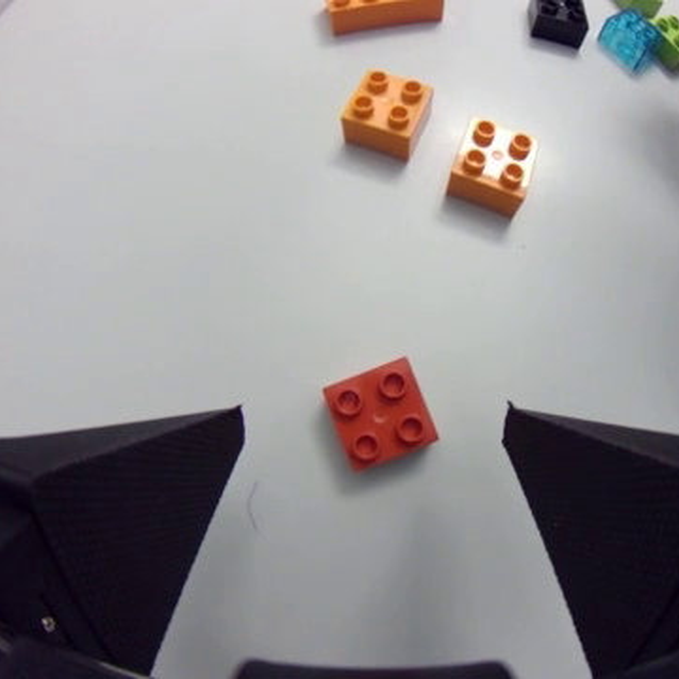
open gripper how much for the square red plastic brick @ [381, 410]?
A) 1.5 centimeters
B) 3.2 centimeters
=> B
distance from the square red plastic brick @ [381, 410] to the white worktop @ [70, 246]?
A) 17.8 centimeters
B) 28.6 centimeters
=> A
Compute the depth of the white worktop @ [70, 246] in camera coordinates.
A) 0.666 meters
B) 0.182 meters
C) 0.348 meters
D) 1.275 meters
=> B
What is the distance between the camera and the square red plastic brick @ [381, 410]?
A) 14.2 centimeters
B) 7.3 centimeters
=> A
